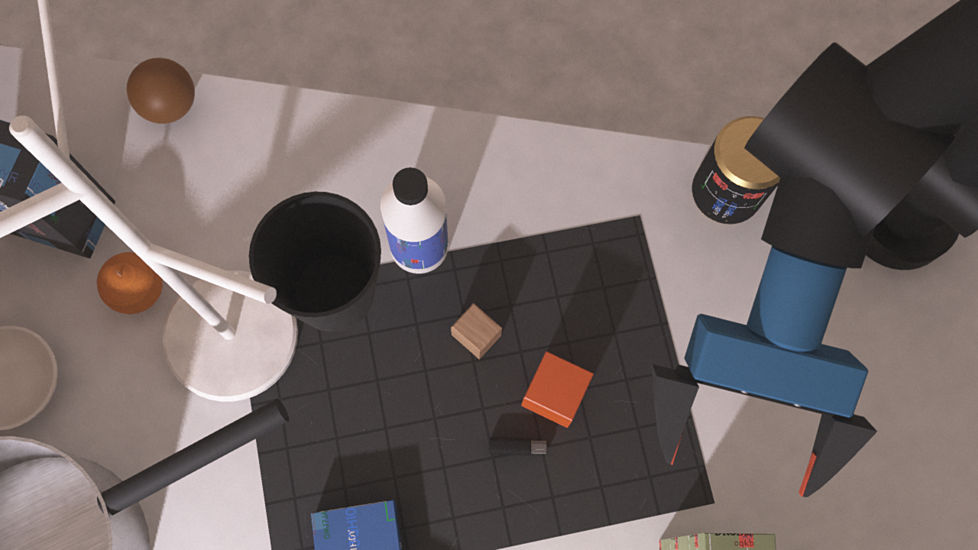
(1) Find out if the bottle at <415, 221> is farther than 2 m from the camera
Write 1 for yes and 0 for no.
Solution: 0
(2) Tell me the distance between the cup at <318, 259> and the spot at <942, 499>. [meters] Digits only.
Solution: 0.640
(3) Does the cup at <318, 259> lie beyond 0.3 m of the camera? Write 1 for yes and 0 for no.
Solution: 1
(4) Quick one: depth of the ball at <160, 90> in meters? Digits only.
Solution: 1.018
